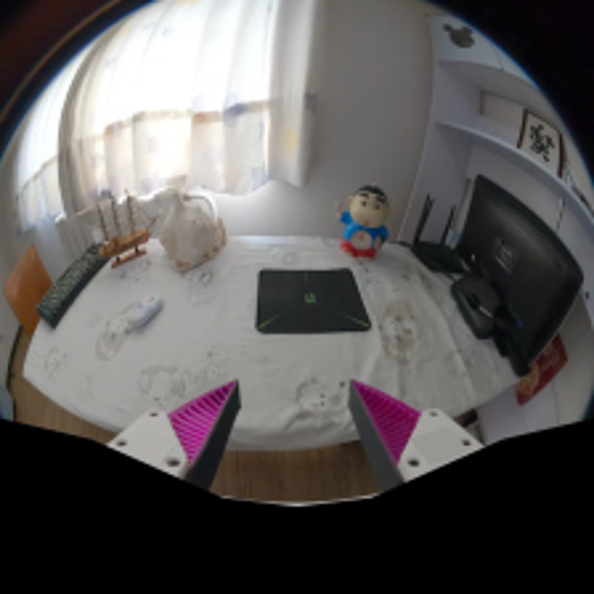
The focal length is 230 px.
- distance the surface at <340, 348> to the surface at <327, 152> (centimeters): 71.3
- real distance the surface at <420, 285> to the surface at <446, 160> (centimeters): 61.5
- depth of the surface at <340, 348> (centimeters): 45.5
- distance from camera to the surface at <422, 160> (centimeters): 72.5
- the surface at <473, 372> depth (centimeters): 42.4
